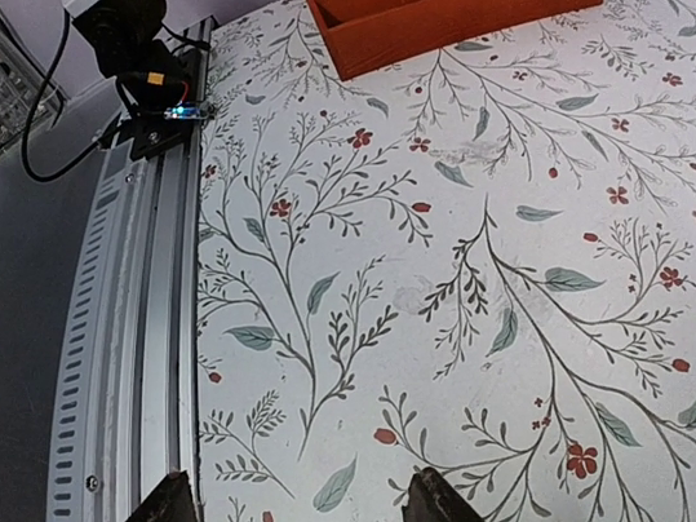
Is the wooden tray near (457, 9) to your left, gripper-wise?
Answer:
no
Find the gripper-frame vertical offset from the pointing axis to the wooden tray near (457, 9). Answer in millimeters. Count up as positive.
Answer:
148
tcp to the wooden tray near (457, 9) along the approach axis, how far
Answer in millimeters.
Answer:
299
